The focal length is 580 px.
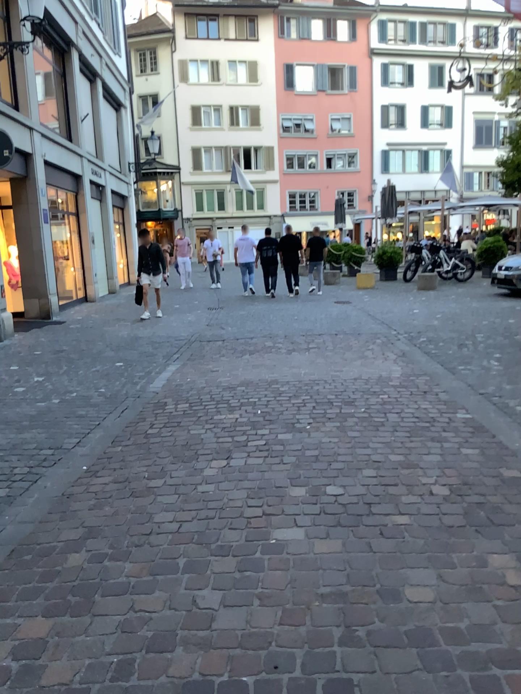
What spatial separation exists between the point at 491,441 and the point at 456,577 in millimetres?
1669

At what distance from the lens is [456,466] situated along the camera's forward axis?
3.22 meters

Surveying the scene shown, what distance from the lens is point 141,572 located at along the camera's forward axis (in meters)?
2.30

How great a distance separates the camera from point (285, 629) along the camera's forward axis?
74.8 inches

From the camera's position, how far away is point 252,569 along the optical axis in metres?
2.26

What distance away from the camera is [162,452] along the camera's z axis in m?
3.74

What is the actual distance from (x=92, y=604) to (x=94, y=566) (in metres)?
0.28

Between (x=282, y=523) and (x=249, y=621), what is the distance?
2.32 ft

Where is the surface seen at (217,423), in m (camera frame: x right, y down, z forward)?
(-0.32, 0.63, 4.31)

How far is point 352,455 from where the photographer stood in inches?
136

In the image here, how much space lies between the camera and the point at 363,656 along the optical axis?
1754 mm

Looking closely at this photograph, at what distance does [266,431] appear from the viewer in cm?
404

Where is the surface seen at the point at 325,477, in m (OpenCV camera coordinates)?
(0.36, 0.75, 3.15)

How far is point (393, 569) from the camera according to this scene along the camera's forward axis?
7.23 feet

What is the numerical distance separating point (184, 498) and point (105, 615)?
975 millimetres

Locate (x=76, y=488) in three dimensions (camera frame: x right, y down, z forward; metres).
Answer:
(-1.04, 0.84, 3.26)
